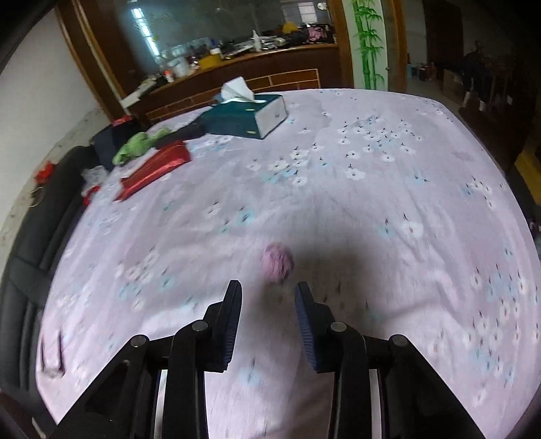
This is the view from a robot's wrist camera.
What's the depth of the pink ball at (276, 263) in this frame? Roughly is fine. The camera is 17 cm from the pink ball at (276, 263).
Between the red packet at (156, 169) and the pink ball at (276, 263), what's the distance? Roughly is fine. The distance is about 31 cm.
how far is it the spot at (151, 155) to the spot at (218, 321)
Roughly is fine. Somewhere around 48 cm.
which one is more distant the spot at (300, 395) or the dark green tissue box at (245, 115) the dark green tissue box at (245, 115)
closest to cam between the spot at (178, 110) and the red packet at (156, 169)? The red packet at (156, 169) sits closer.
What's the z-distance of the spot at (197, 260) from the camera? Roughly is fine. Looks like 21 cm.
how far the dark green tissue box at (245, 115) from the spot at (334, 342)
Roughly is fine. About 33 cm apart.
